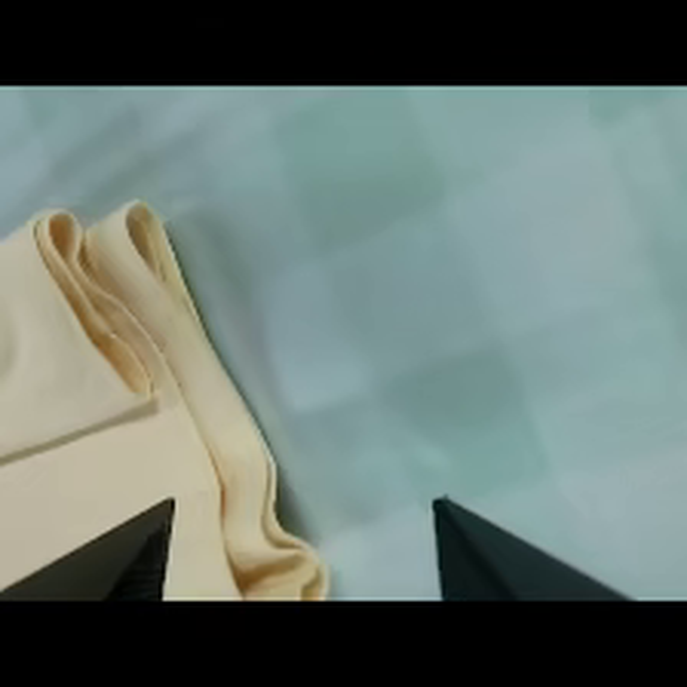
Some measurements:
A string stretched from the point at x=268, y=108 to the point at x=510, y=329 would measure 0.095 metres.
Judging by eye, the point at x=268, y=108 is 0.207 metres from the camera.
Straight-line distance, the point at x=458, y=538 to the point at x=400, y=357: 0.056 metres.
The point at x=458, y=538 appears at a camera distance of 0.174 metres.
Measured in 3D, the distance from the point at x=529, y=139 to the point at x=354, y=139 is 0.047 metres.
The picture puts the point at x=424, y=498 at a depth of 0.211 metres.
